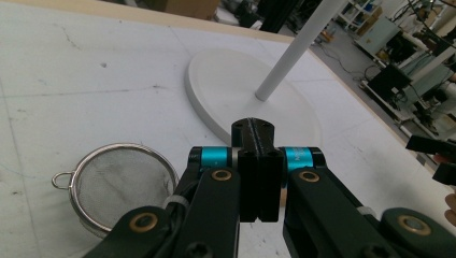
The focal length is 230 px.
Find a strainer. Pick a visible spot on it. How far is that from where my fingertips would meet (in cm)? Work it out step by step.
Where the fingertips would meet: at (247, 144), depth ~ 11.4 cm
Strainer: at (120, 177), depth ~ 17.4 cm
Forward = object depth - fingertip depth = 17.4 - 11.4 = 6.0 cm
Right of the fingertips ~ -9.0 cm
Down from the fingertips ~ 2.9 cm
Straight-line distance = sqrt(forward**2 + right**2 + down**2) = sqrt(6.0**2 + (-9.0)**2 + 2.9**2) = 11.2 cm
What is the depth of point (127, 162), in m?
0.184
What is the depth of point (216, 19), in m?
2.137
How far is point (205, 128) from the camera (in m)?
0.249
